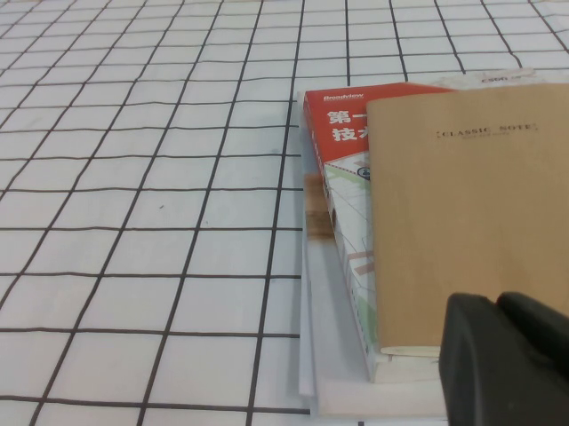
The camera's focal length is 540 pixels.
From this vantage point, how far off is the point at x=217, y=100 (cm)? Leave out the unit.
45.2
Is the point at x=448, y=41 less than 70 centimeters from the camera? (yes/no)
Yes
What's the camera's distance to the point at x=375, y=139 (cm)? Leave out the unit.
33.9
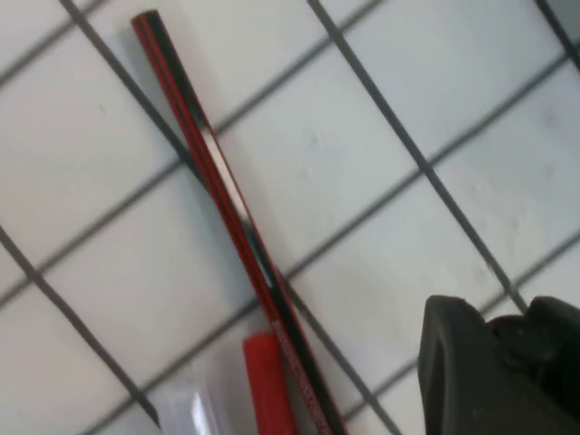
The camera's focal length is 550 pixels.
From this vantage point, how far off is the point at x=284, y=120 (cm)? Leave out the unit.
14.2
Is the point at x=253, y=191 less than 11 centimeters from the camera? (yes/no)
No
What's the camera's distance to the point at x=246, y=311 (cm)? Leave out the unit.
14.7
